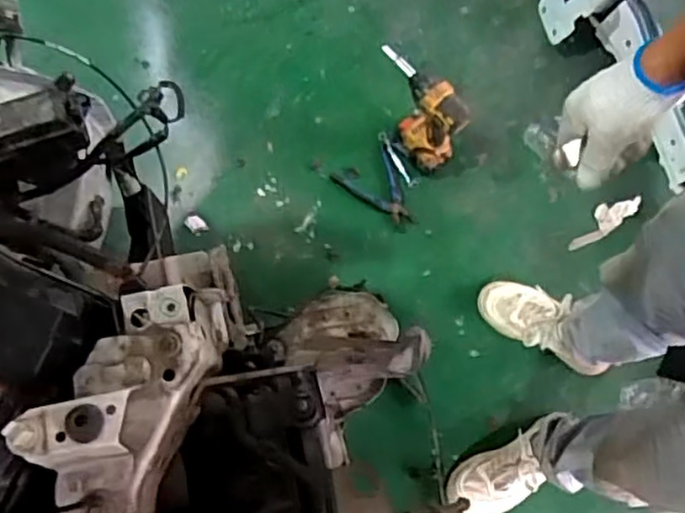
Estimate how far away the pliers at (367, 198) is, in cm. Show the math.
Edge pixels: (383, 144), (410, 223)
Actual size parallel to the image plane ≈ 17.3 cm
Size in pixels = √((410 − 383)² + (223 − 144)²) = 83 px
Focal length ≈ 670 px
Distance = focal length × actual size / size in pixels = 670 × 17.3 / 83 = 139.7 cm
